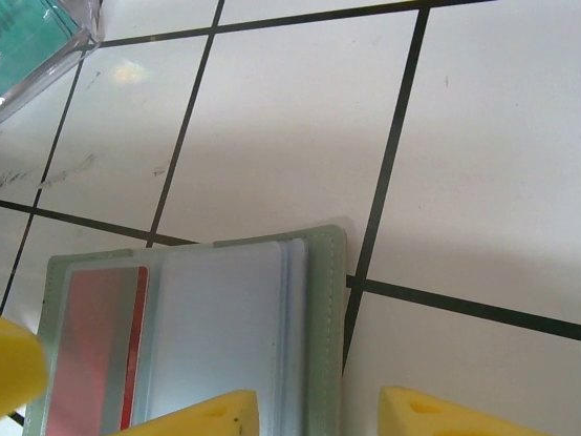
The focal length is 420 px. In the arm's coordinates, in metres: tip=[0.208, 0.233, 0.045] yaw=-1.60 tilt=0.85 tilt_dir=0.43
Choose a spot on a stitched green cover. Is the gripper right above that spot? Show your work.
Stitched green cover: pixel (326, 241)
Where the gripper would land: (372, 400)
Offset right in the image ~ -0.013 m
Offset up in the image ~ 0.052 m
Image right, in the arm's axes = (cos(yaw), sin(yaw)) = (cos(-1.60), sin(-1.60)) = (-0.029, -1.000)
Image up, in the arm's axes = (-sin(yaw), cos(yaw)) = (1.000, -0.029)
Move = offset right * image right + offset up * image up = -0.013 * (-0.029, -1.000) + 0.052 * (1.000, -0.029) = (0.052, 0.011) m
Goal = tip + move = (0.208, 0.233) + (0.052, 0.011) = (0.260, 0.244) m
Length of the move = sqrt(0.052**2 + 0.011**2) = 0.053 m
Lined up (within 0.02 m)? 0.053 >= 0.02, so no
